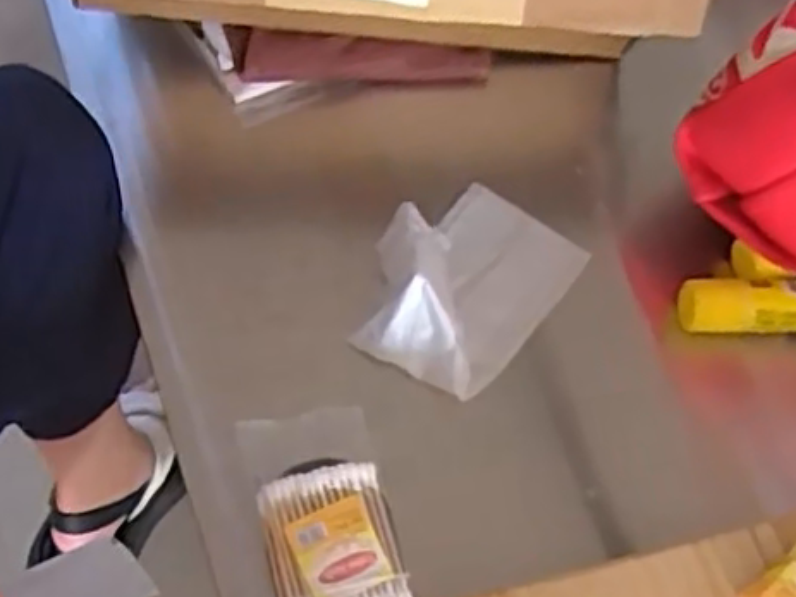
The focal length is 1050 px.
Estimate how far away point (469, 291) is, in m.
0.59
